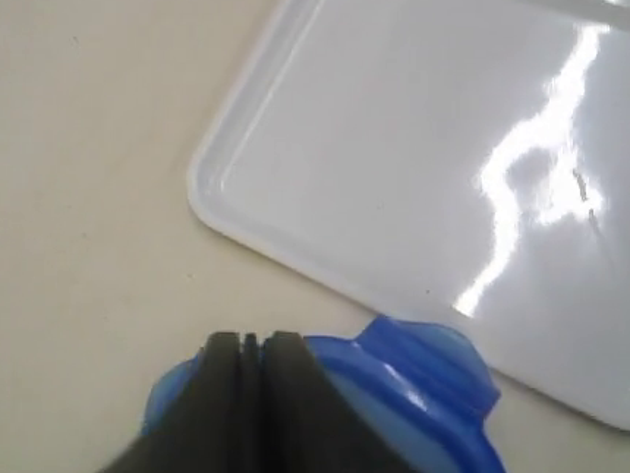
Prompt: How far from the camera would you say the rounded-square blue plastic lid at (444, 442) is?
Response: Depth: 16.4 cm.

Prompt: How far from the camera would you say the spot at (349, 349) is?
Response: Depth: 17.5 cm.

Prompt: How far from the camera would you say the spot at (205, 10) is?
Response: Depth: 43.0 cm.

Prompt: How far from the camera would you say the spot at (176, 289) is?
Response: Depth: 37.7 cm.

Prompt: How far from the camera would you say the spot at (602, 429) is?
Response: Depth: 32.0 cm.

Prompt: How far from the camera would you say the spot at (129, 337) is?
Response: Depth: 37.3 cm.

